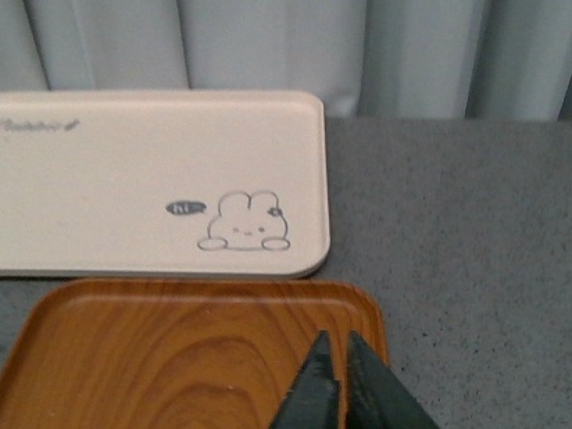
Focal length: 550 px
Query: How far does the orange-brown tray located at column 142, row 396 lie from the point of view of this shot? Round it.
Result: Approximately 31 cm.
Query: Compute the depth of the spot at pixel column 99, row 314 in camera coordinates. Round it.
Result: Approximately 36 cm.
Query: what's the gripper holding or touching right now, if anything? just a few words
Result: nothing that i can see
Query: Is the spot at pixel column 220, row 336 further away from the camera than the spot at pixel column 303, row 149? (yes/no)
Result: No.
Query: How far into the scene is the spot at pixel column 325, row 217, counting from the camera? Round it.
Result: Approximately 43 cm.
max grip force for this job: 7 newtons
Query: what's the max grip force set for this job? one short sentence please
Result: the max grip force is 7 newtons.
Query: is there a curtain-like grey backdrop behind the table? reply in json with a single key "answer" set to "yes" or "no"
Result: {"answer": "yes"}
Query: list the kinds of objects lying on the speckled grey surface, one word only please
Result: trays
